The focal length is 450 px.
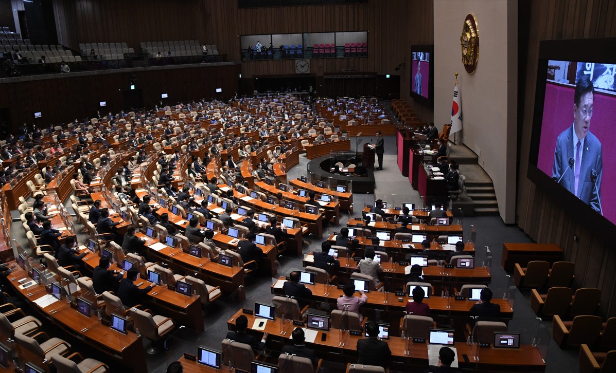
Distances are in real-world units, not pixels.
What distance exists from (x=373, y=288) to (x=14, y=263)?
718 centimetres

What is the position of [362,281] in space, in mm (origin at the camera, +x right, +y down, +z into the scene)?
(972, 1693, 8102)

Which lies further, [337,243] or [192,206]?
[192,206]

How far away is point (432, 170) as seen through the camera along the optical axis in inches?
560

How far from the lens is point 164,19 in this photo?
1451 inches

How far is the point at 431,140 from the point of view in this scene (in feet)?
60.0

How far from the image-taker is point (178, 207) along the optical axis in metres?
12.4

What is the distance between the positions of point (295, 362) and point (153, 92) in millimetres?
29657

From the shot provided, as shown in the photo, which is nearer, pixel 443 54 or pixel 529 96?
pixel 529 96

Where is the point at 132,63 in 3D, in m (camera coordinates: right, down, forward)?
(-11.73, -8.21, 30.28)

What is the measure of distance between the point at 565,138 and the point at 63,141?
2010 cm

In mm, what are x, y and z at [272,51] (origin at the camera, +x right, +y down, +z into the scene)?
(-2984, -11394, 38188)

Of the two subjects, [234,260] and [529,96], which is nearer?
[234,260]

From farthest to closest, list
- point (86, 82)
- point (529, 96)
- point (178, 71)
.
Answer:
point (178, 71) > point (86, 82) > point (529, 96)

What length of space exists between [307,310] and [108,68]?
2606cm

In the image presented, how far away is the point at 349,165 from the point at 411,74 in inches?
418

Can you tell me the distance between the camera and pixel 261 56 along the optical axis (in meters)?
38.5

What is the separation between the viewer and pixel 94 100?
90.3 feet

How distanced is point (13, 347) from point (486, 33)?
557 inches

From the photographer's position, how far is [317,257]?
9039 millimetres

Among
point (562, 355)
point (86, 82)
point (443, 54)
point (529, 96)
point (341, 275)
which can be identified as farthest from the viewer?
point (86, 82)

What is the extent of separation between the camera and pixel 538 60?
10.5 m

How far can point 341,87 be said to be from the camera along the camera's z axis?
38500 mm
